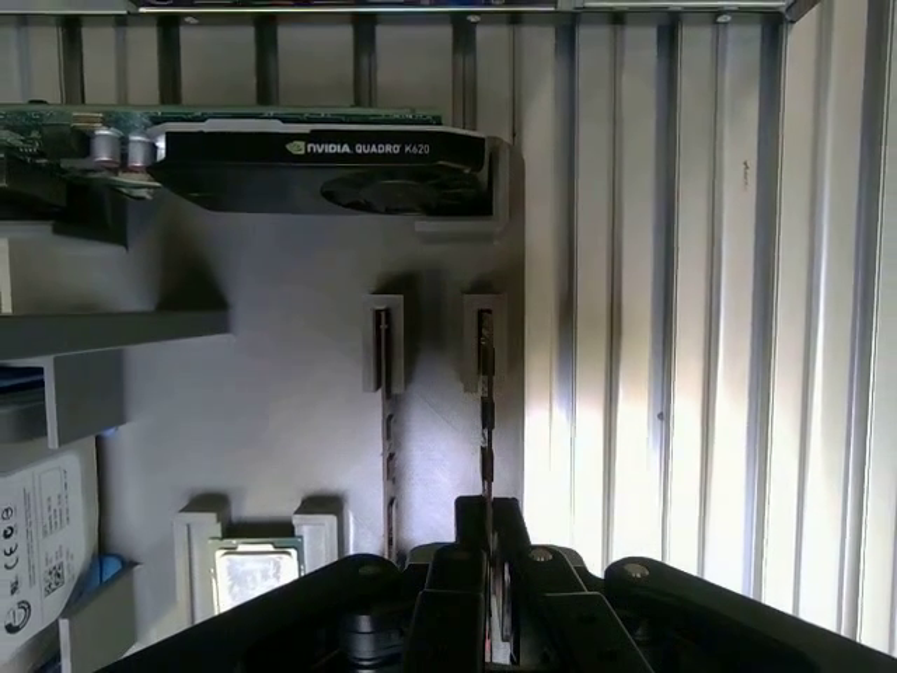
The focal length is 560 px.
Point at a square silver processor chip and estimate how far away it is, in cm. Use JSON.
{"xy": [250, 568], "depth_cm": 21.3}
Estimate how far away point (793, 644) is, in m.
0.09
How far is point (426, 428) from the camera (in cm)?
21.7
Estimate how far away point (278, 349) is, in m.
0.21
